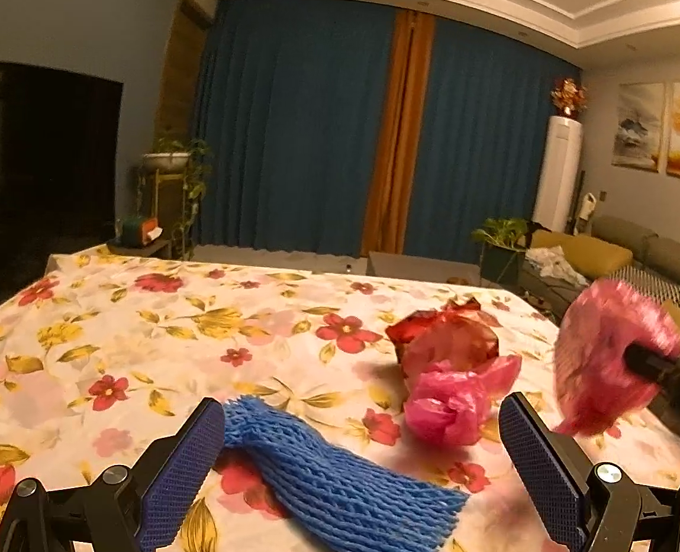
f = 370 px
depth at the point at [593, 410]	0.166m
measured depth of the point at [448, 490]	0.174m
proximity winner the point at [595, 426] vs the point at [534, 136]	the point at [595, 426]
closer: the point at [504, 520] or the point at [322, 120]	the point at [504, 520]
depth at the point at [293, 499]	0.164m
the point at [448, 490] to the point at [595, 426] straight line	0.101m
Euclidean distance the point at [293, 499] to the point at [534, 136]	3.670m
